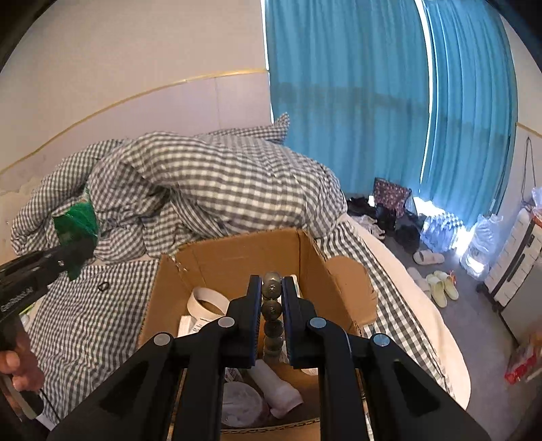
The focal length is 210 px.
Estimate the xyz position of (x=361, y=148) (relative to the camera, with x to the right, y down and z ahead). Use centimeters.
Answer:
(75.9, -66.4, 153.9)

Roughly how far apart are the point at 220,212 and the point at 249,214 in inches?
1.95

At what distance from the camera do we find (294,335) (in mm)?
72

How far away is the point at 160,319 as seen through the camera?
250mm

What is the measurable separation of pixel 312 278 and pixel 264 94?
1235 mm

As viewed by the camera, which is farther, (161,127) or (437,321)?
(161,127)

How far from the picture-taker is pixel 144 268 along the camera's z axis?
1.671ft

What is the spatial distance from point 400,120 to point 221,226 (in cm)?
188.1

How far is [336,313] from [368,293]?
5.2 centimetres

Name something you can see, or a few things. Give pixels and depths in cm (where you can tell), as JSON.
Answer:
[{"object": "bunched checked duvet", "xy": [210, 190], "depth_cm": 34.9}, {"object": "dark bead bracelet", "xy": [273, 312]}, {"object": "grey checked sheet", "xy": [85, 326]}, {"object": "tape roll", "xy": [207, 302]}, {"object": "box", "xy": [237, 254], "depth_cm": 36.4}]

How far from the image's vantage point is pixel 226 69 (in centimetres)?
100.2

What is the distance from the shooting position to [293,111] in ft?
4.201

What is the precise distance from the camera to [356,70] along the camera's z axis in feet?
3.787

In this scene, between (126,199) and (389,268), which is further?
(126,199)

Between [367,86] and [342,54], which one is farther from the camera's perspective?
[367,86]

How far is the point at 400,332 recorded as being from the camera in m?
0.287

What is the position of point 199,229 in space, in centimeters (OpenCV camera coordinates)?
(-15.7, 0.4, 44.0)

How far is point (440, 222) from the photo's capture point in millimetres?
1208
